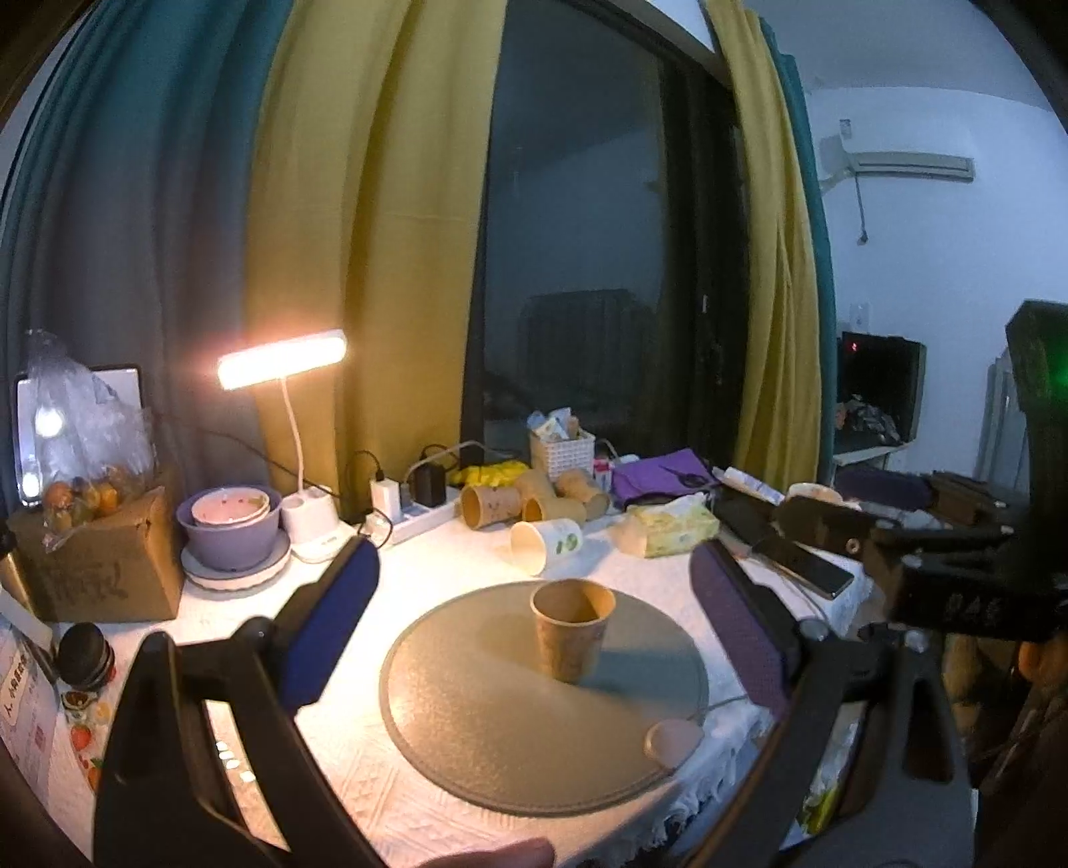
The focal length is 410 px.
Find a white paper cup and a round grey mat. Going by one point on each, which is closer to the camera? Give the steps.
White paper cup: at (547, 545), depth ~ 50.4 cm
Round grey mat: at (468, 722), depth ~ 28.1 cm
Depths: 28.1 < 50.4
Answer: round grey mat
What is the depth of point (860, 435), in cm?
125.7
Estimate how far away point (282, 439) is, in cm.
52.1
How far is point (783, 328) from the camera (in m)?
1.068
